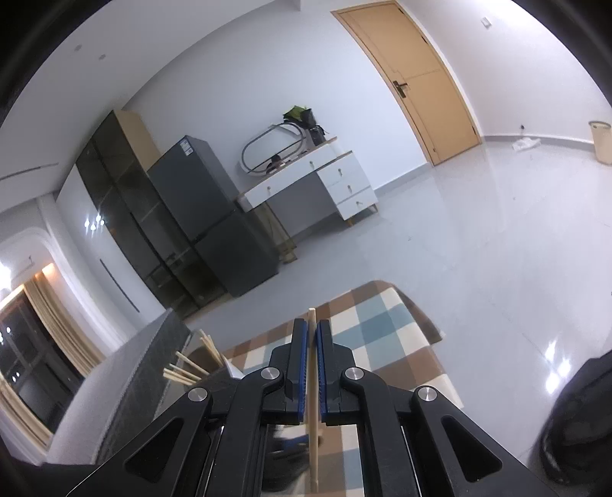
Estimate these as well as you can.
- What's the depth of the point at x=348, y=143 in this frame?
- Approximately 2.054 metres.
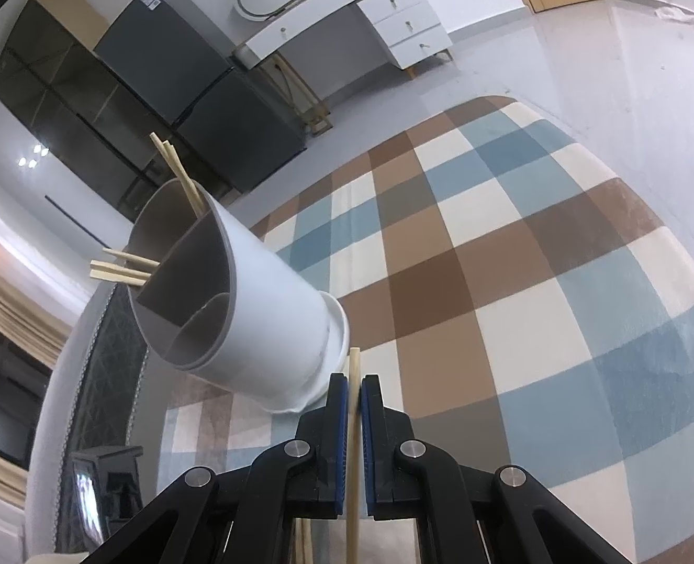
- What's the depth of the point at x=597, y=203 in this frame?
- Approximately 0.189 metres.
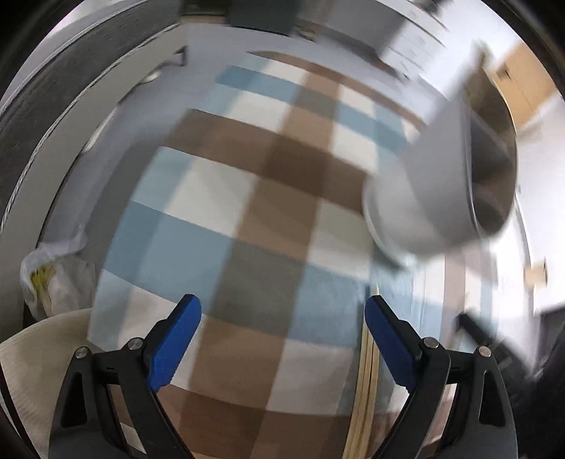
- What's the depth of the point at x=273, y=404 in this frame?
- Approximately 0.131 metres.
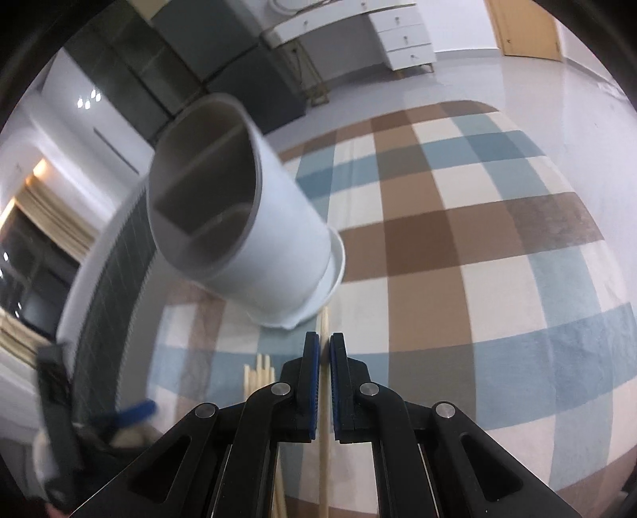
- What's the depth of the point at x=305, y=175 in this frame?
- Approximately 0.337 metres.
